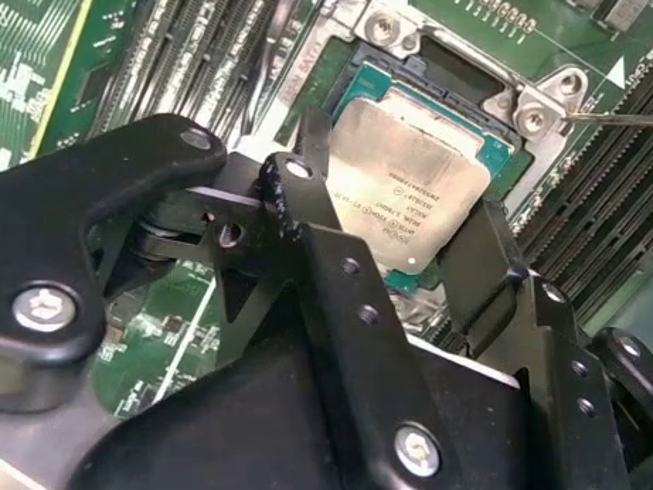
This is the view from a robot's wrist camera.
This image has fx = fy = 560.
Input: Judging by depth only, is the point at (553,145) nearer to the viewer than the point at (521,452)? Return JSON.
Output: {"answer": false}
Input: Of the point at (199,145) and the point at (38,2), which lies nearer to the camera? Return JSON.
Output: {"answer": "point at (199,145)"}
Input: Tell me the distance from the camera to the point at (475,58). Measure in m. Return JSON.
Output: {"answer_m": 0.138}
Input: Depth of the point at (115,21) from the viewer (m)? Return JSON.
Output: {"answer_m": 0.124}
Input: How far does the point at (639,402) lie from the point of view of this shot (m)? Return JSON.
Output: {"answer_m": 0.104}
